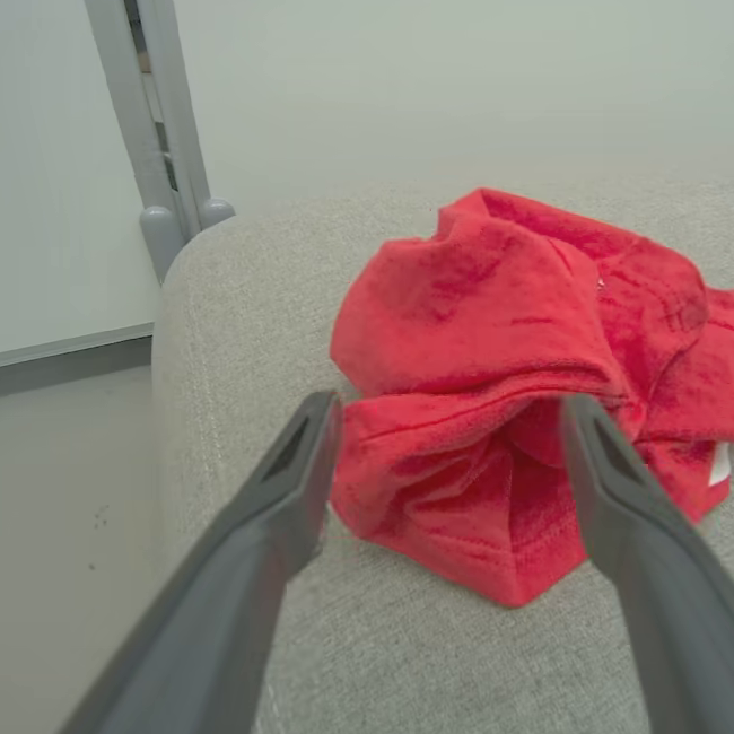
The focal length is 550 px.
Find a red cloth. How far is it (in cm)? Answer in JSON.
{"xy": [529, 309], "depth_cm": 16.5}
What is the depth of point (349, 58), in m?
0.655
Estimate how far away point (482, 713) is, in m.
0.164
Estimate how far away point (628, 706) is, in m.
0.165
